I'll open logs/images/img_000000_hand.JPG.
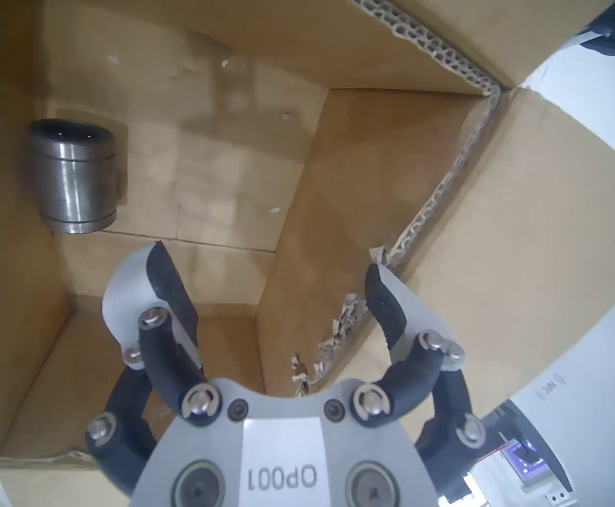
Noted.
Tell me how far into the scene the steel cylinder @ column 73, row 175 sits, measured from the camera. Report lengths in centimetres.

14 centimetres

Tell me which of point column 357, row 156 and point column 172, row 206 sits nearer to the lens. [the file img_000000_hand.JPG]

Point column 357, row 156

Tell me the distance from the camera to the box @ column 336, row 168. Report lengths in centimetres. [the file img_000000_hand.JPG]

18 centimetres

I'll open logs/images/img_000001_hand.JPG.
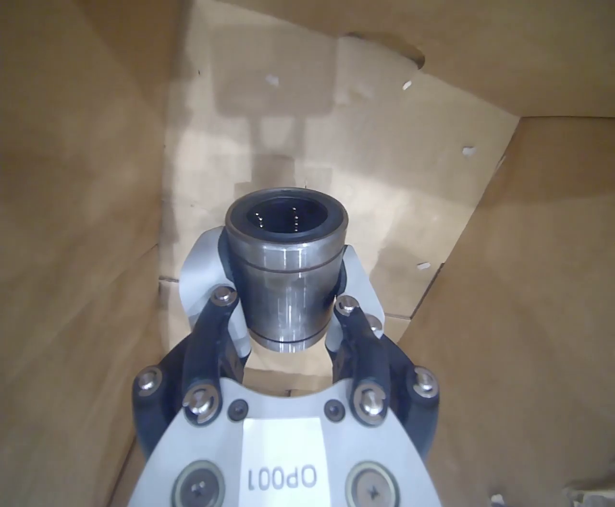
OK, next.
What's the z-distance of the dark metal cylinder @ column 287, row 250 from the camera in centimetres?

8 centimetres

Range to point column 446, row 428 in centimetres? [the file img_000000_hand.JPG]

6 centimetres

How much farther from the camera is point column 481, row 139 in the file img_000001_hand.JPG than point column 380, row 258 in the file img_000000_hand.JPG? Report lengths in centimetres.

2 centimetres

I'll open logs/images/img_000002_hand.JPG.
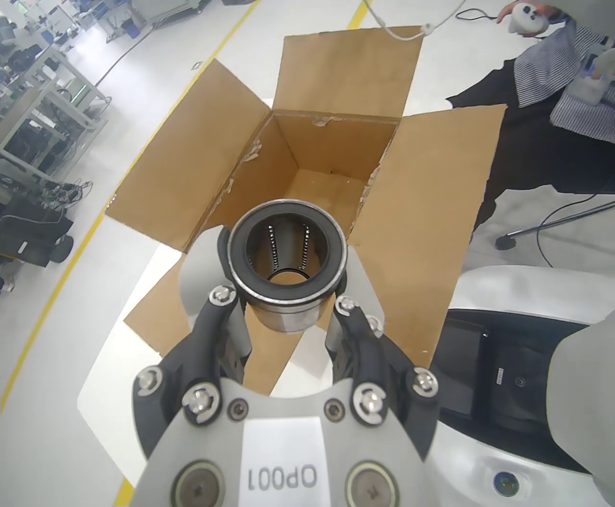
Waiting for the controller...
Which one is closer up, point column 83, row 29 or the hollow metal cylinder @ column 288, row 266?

The hollow metal cylinder @ column 288, row 266

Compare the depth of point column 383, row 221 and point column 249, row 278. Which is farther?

Point column 383, row 221

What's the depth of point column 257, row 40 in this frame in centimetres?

224 centimetres

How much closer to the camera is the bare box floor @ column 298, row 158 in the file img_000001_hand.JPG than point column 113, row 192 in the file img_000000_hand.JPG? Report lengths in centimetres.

3 centimetres

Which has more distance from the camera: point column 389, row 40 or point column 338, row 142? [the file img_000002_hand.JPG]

Point column 338, row 142

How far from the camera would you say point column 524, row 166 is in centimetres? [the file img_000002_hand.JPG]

54 centimetres

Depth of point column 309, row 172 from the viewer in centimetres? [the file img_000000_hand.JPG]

22 centimetres

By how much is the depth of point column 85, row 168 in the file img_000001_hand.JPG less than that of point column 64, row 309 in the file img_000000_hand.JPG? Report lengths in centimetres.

16 centimetres

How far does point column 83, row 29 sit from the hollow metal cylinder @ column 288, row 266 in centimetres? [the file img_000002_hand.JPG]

753 centimetres

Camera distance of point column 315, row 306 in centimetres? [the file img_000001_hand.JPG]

10 centimetres

